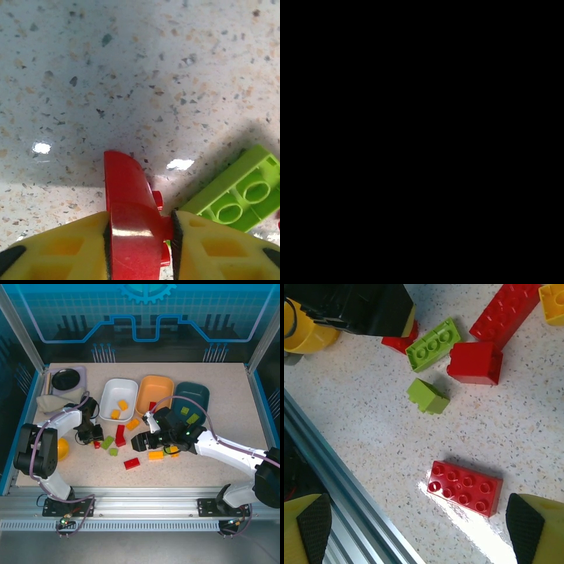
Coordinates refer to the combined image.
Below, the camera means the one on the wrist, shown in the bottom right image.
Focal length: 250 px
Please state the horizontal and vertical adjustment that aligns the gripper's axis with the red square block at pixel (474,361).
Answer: Right: 5.1 cm and up: 1.6 cm
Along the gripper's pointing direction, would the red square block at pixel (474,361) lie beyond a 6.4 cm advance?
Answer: Yes
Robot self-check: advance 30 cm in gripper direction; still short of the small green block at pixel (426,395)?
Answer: No
